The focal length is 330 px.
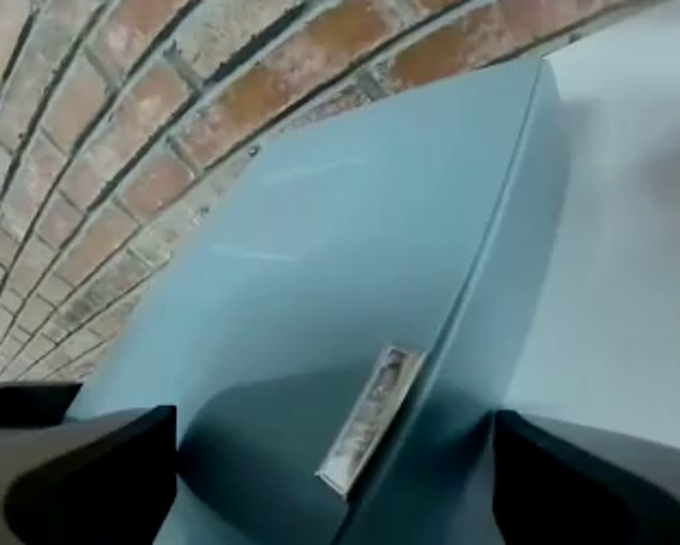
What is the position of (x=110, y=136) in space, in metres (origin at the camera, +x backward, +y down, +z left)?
(-0.281, -0.139, 0.237)

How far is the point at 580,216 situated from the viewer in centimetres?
13.0

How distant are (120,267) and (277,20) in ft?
1.284

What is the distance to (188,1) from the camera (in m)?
0.198

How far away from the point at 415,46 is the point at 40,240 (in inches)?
21.88

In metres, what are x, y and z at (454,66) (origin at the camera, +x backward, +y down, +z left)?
(-0.236, -0.168, -0.095)

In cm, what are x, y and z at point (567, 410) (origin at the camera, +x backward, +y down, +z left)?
(-9.4, 4.6, -7.5)

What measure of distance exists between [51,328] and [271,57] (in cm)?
73.8

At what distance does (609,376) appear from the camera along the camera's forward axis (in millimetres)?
92

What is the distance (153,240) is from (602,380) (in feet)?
1.462

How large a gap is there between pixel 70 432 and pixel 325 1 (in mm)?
289

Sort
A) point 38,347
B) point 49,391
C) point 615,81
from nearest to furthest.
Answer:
point 615,81 → point 49,391 → point 38,347

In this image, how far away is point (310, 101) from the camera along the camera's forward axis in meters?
0.263

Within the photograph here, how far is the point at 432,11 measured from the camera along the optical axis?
206mm

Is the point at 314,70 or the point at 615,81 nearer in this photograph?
the point at 615,81

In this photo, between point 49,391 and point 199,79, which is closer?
point 49,391

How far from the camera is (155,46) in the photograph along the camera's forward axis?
0.730ft

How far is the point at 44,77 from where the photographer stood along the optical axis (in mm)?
228

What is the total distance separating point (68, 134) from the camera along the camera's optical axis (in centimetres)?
27.5

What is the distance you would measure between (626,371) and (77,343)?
2.870 ft

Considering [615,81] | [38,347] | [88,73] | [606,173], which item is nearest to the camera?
[606,173]

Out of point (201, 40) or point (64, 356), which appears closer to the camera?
point (201, 40)

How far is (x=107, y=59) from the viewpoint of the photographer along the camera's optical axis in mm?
226
